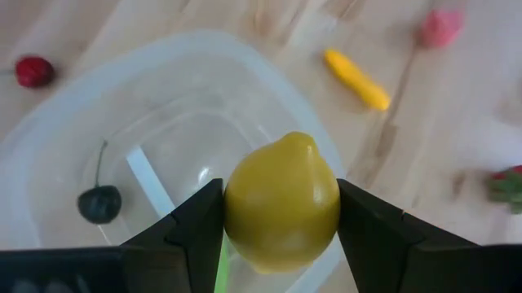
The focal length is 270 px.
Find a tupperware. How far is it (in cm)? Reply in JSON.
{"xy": [156, 115], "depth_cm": 19.4}
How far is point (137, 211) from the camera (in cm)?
18.5
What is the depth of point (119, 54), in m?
0.205
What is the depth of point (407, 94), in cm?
21.8
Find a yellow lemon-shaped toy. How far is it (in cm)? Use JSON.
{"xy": [281, 199], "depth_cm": 8.9}
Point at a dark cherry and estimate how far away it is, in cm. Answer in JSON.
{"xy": [100, 204], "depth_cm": 16.9}
